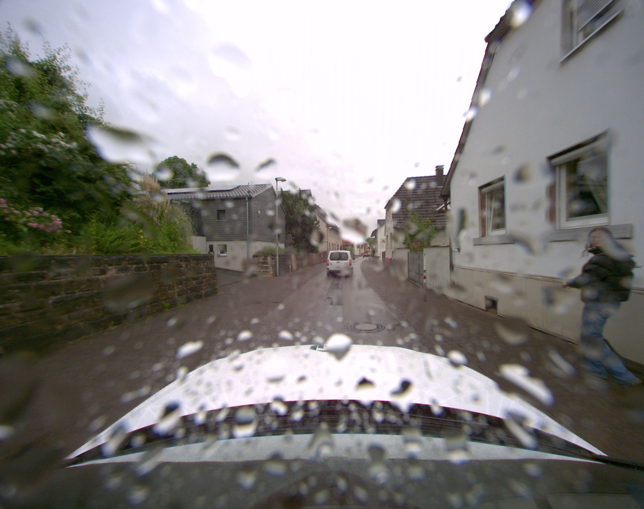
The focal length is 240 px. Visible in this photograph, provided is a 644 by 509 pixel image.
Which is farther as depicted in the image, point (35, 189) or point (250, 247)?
point (250, 247)

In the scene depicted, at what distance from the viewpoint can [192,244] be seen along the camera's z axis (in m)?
9.51

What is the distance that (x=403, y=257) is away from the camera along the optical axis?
16.0 metres

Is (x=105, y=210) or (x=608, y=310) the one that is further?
(x=105, y=210)

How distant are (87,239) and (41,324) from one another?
2.21 metres

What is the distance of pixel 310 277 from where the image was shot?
51.3ft

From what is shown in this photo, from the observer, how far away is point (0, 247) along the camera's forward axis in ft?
12.6

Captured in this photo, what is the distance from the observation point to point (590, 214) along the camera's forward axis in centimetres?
370

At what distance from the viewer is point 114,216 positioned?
6717mm

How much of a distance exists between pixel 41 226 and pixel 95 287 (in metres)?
1.31

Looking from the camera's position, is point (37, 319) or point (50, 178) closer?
point (37, 319)

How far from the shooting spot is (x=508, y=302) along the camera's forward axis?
506 cm

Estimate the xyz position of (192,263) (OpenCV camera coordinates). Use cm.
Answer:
(-428, 34, 771)

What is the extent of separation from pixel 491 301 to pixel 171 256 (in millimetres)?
8369

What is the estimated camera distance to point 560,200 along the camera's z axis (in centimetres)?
418

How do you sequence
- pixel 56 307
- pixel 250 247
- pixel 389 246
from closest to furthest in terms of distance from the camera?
pixel 56 307
pixel 250 247
pixel 389 246

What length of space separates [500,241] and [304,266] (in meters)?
19.9

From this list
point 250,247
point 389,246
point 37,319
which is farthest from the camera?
point 389,246

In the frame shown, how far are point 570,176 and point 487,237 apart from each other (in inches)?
73.1

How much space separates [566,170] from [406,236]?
13615 mm

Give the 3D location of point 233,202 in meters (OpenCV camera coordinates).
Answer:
(-6.19, -3.30, 15.98)

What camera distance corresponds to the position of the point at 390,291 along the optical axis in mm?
9585

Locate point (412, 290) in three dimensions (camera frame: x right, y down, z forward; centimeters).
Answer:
(344, 149, 962)
